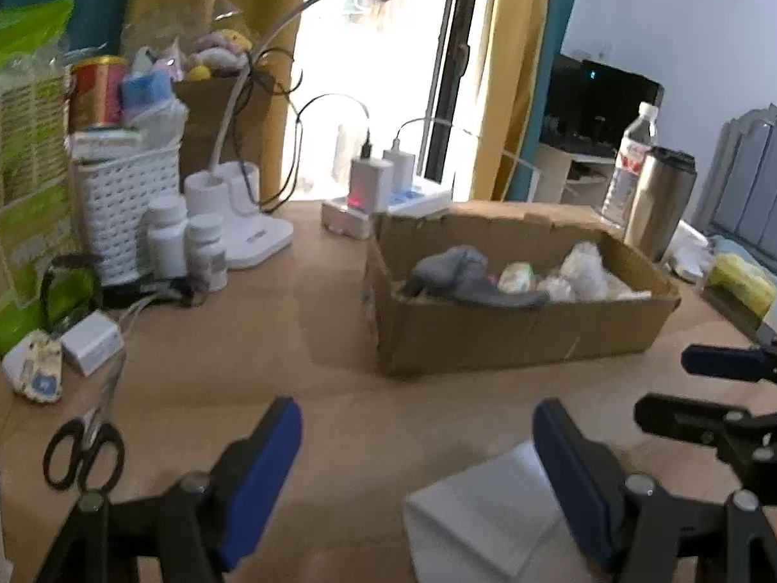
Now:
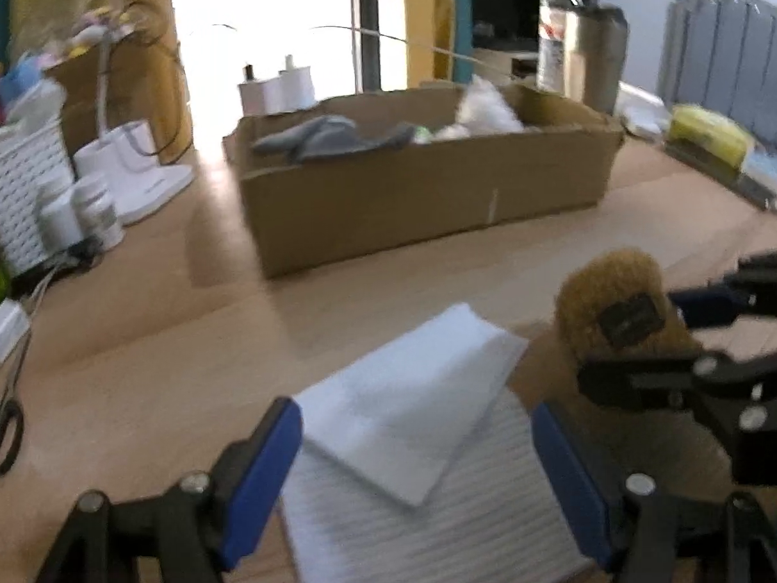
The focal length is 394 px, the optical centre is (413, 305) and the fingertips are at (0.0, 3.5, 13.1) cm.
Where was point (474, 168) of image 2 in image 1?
[571, 322]
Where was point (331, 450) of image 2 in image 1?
[453, 532]
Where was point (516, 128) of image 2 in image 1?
[606, 290]
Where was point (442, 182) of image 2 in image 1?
[545, 329]
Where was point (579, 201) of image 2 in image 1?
[633, 348]
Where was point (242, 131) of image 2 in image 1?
[374, 228]
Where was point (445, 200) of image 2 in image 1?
[542, 342]
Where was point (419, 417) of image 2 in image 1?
[513, 514]
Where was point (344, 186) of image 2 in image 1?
[478, 324]
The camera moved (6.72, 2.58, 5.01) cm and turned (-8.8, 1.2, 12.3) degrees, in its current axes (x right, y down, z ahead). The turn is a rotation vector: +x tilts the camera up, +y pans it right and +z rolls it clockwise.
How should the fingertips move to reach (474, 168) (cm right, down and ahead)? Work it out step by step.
In image 1: (571, 322)
Lens distortion: too large to triangulate
Depth by eye ≈ 21.4 cm
Right of the camera ≈ 3.5 cm
Down from the camera ≈ -7.8 cm
From the fingertips = (right, down, depth) - fingertips = (3.5, -7.8, 21.4) - (0.0, 3.5, 13.1) = (3.5, -11.3, 8.3) cm
Would closing now pinch that exact spot? no
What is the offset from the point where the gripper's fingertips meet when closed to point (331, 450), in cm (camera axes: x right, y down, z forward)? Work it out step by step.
In image 1: (453, 532)
Lens distortion: too large to triangulate
Depth by eye ≈ 13.5 cm
Right of the camera ≈ -3.0 cm
Down from the camera ≈ 5.3 cm
From the fingertips = (right, down, depth) - fingertips = (-3.0, 5.3, 13.5) - (0.0, 3.5, 13.1) = (-3.0, 1.8, 0.4) cm
Would closing now pinch that exact spot? no
